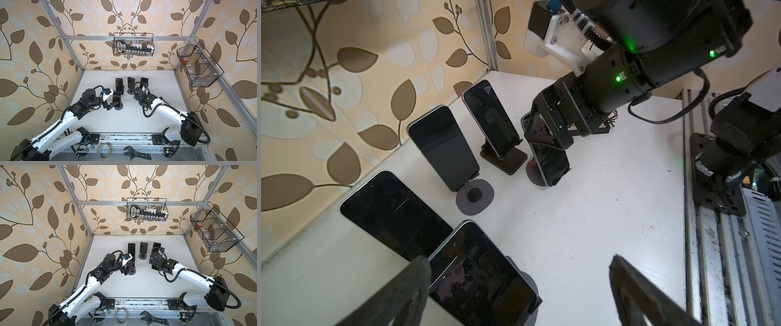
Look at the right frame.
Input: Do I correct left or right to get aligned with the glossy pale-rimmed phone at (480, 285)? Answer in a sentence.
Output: Measured against the claw, the glossy pale-rimmed phone at (480, 285) lies left.
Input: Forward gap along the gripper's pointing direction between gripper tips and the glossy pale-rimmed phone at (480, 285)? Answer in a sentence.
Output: In the gripper's forward direction, the gap from the tips to the glossy pale-rimmed phone at (480, 285) measures 5.9 cm.
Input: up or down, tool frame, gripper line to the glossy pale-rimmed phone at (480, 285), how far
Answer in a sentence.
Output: Looking through the wrist camera, the vertical separation between the gripper's forward line and the glossy pale-rimmed phone at (480, 285) is 11.1 cm down.
